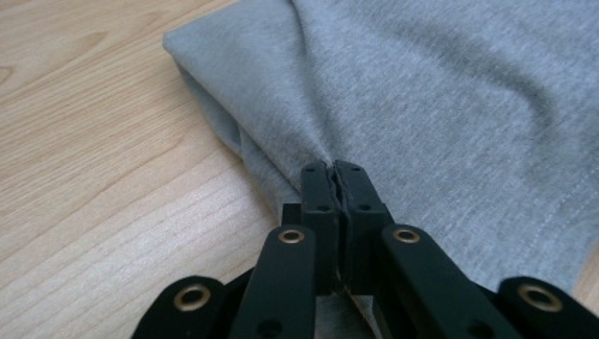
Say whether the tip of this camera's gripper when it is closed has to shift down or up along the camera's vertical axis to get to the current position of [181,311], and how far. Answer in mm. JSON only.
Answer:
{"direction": "down", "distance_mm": 18}

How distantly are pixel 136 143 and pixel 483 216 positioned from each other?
157 mm

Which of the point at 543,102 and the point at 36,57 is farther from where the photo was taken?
the point at 36,57

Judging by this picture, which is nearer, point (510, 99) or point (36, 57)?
point (510, 99)

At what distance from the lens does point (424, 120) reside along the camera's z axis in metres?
0.135

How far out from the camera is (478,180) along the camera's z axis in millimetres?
124

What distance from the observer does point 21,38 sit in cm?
17.7

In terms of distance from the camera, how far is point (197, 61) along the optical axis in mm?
143

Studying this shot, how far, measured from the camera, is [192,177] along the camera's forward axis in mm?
146

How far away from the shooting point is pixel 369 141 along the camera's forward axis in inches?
4.85

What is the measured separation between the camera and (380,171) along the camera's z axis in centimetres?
12.0

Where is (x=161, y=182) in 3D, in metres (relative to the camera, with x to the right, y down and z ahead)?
(-0.064, 0.006, 0.143)

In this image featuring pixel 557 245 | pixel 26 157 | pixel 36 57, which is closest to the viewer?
pixel 557 245

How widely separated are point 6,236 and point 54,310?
40mm

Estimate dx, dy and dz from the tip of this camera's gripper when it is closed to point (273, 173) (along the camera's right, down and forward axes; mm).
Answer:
(-20, -6, 7)

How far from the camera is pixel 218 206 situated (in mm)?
140

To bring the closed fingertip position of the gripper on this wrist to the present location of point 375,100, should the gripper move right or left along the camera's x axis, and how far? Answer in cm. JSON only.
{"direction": "right", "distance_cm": 2.3}

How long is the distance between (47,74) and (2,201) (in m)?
0.075

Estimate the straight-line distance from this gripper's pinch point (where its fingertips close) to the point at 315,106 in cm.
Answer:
3.5

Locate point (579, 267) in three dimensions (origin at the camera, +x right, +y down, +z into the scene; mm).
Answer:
(99, 35, 108)

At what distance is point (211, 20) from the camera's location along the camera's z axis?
0.161m

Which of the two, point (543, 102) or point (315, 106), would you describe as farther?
point (543, 102)

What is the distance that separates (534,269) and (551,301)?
0.059 metres

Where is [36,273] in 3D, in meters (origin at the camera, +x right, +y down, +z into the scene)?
(-0.104, 0.041, 0.121)

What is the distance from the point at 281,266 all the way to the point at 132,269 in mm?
93

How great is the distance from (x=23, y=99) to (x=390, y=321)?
0.199m

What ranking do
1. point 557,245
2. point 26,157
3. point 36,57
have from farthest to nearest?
point 36,57, point 26,157, point 557,245
